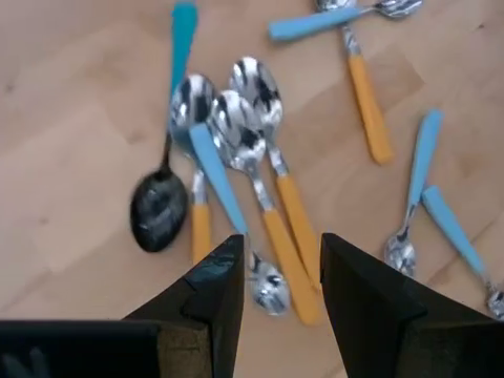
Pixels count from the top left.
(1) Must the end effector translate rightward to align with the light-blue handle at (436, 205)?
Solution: Yep
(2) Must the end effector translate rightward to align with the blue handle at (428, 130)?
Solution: Yep
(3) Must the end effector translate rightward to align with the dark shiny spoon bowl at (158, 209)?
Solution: Nope
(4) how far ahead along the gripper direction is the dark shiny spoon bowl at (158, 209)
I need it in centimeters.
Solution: 13.0cm
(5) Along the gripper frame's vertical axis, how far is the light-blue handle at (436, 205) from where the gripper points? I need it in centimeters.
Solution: Down: 5.7cm
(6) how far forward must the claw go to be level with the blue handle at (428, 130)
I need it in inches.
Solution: 8.1in
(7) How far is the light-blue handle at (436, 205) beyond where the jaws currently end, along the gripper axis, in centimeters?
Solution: 17.9cm
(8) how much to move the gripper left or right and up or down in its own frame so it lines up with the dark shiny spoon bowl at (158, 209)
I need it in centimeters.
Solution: Left: 7.4cm, down: 4.0cm
